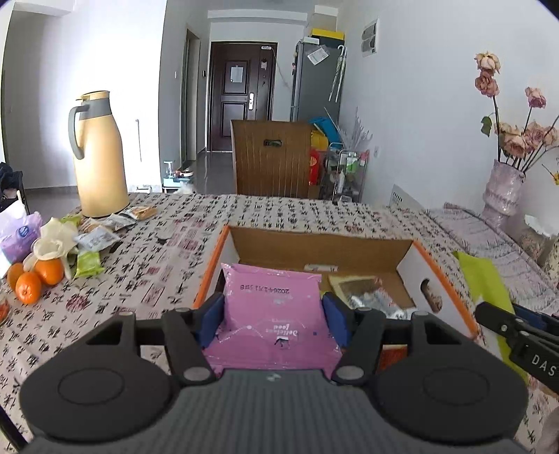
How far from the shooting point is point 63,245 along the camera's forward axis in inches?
13.76

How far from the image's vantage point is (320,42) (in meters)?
2.431

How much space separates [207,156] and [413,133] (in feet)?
11.161

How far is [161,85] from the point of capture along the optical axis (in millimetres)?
2234

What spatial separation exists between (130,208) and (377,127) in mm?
1874

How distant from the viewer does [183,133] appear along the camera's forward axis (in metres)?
3.288

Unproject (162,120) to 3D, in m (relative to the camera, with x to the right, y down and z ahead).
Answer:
(-1.220, -1.238, 2.472)

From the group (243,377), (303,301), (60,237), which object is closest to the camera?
(243,377)

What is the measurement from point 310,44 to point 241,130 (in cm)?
218.1

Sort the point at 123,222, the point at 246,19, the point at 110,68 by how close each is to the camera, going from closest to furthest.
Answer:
the point at 123,222
the point at 110,68
the point at 246,19

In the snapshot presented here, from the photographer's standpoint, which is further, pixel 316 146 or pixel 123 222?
pixel 316 146

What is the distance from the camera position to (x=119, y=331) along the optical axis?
0.080 m

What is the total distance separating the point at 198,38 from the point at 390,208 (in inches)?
157.88

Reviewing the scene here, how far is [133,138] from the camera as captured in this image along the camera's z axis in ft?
7.826

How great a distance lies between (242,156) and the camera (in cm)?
114.4

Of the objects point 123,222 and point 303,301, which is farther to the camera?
point 123,222

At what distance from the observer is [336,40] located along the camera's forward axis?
241.8 cm

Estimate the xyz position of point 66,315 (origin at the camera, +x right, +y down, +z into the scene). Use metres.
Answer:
(-0.303, 0.120, 0.278)

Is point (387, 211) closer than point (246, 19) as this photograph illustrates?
Yes

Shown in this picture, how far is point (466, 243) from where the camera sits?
54.2 centimetres

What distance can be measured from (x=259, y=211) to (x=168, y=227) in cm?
22.2

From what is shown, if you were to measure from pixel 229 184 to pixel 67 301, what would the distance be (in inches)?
109.47

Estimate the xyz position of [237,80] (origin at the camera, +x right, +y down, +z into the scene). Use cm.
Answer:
(-65.3, -271.8, 403.3)
